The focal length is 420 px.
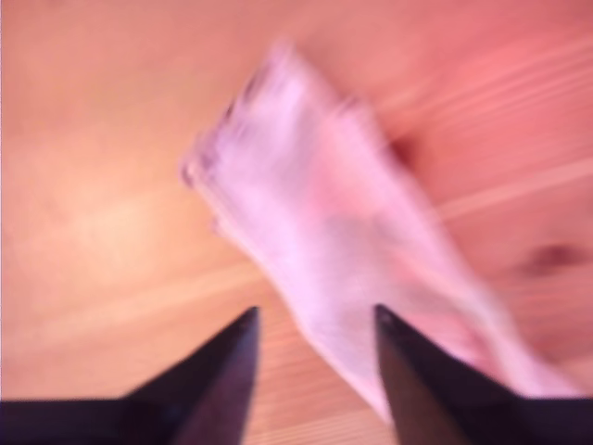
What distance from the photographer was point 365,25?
0.551ft

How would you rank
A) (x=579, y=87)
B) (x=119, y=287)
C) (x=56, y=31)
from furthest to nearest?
1. (x=119, y=287)
2. (x=56, y=31)
3. (x=579, y=87)

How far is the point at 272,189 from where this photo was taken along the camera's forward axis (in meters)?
0.193

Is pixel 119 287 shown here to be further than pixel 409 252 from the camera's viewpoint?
Yes

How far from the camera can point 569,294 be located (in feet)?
0.617

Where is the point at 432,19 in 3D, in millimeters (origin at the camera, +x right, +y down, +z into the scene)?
(50, -81, 163)

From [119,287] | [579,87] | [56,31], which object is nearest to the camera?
[579,87]

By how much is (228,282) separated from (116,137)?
0.287 ft

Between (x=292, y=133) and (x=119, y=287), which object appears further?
(x=119, y=287)

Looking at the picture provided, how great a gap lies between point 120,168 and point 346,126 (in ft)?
0.361

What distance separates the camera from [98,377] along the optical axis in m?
0.242

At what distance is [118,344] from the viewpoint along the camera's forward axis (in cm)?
23.4

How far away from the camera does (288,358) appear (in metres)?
0.220

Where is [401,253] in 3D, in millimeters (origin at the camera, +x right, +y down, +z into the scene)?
(46, 12, 194)

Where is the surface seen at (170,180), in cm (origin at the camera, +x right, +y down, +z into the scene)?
(-6.4, -2.3, 20.1)

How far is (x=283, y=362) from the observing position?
0.725 ft

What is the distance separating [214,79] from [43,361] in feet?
0.630

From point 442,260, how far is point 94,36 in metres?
0.185

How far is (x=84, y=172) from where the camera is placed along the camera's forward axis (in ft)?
0.679

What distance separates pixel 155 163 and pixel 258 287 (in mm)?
78

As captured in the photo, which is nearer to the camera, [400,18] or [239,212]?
[400,18]

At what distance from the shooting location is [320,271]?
0.662ft

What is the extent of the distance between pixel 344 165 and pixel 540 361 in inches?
5.17
